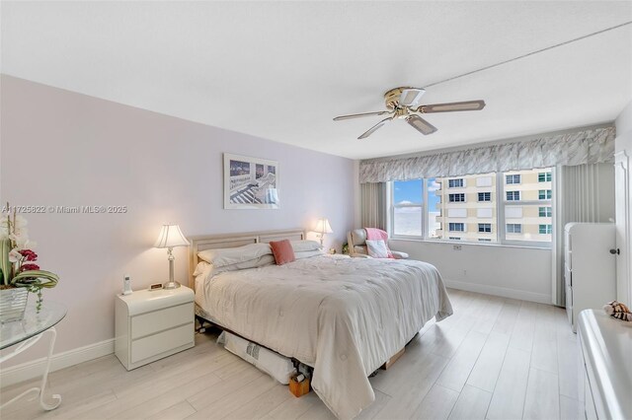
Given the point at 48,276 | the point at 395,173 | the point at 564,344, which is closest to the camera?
the point at 48,276

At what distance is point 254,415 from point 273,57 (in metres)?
2.48

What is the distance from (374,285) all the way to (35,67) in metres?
3.21

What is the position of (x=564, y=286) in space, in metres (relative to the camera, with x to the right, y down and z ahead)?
(3.40, 1.05, 3.76)

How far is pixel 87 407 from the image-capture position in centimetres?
194

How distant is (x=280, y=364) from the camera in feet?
7.20

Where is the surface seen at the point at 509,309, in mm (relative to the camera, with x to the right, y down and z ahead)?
(2643, 1359, 3754)

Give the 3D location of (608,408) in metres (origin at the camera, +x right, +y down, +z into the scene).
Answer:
(0.81, 0.55, 0.75)

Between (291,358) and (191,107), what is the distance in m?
2.63

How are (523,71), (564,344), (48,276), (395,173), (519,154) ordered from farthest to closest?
1. (395,173)
2. (519,154)
3. (564,344)
4. (523,71)
5. (48,276)

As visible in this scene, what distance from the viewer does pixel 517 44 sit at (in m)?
1.80

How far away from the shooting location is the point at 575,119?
3.34 meters

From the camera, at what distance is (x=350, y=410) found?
1726mm

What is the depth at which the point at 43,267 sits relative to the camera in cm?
234

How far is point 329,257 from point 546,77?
118 inches

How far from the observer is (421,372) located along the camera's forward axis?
2334mm

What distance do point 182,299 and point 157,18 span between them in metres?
2.33

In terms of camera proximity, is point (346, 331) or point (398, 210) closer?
point (346, 331)

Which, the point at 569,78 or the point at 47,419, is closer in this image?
the point at 47,419

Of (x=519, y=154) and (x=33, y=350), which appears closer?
(x=33, y=350)

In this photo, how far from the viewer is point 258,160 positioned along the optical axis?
4.02 m

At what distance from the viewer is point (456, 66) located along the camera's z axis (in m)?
2.07

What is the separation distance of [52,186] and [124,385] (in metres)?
1.80
